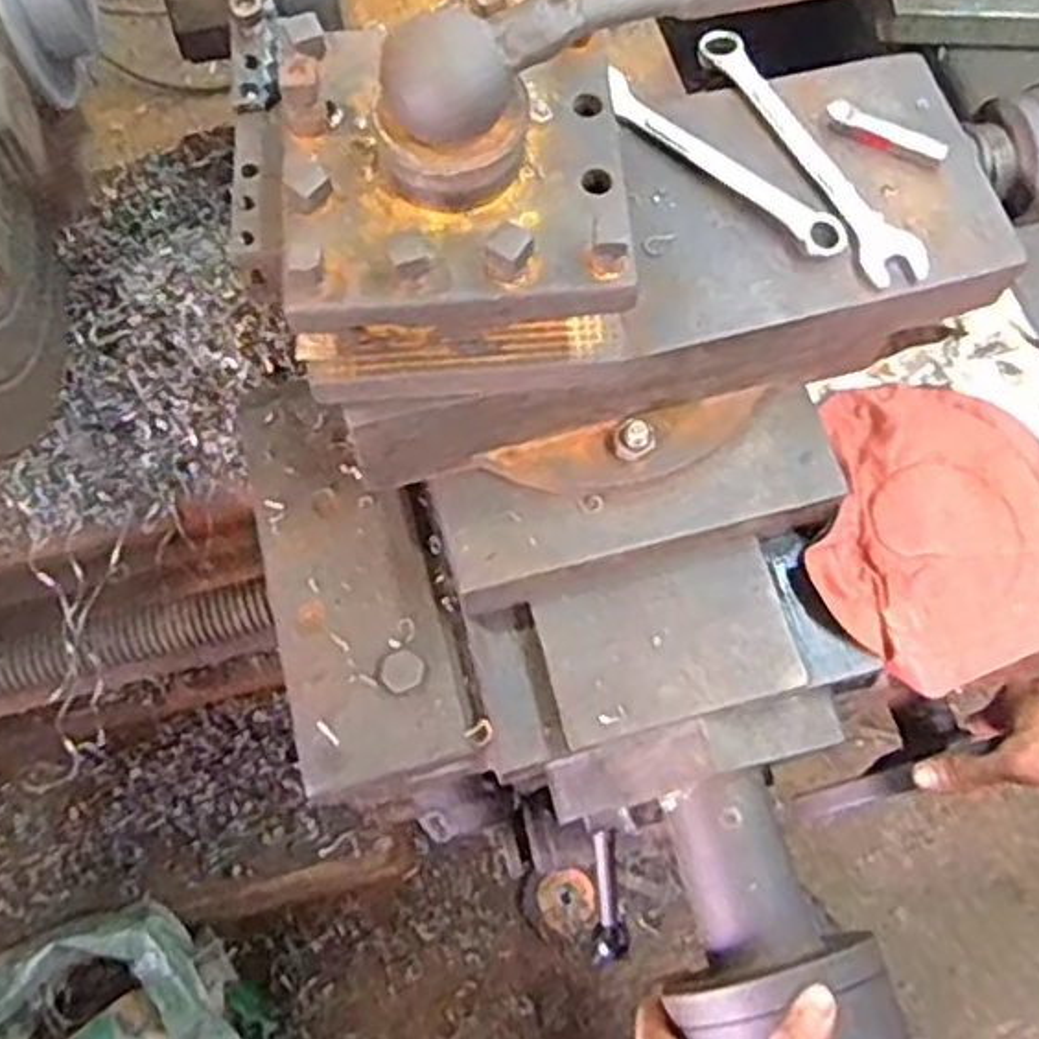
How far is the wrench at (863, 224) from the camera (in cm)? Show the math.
Edge pixels: (715, 30), (910, 285)
Physical span across the view ≈ 16.1 cm
Apparent span = sqrt((910 - 715)^2 + (285 - 30)^2) = 321 px
Focal length ≈ 1100 px
Depth = focal length * physical span / apparent span = 1100 * 16.1 / 321 = 55.2 cm
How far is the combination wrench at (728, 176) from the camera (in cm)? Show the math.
Edge pixels: (608, 86), (843, 253)
Physical span across the view ≈ 14.3 cm
Apparent span = sqrt((843 - 608)^2 + (253 - 86)^2) = 288 px
Depth = focal length * physical span / apparent span = 1100 * 14.3 / 288 = 54.6 cm
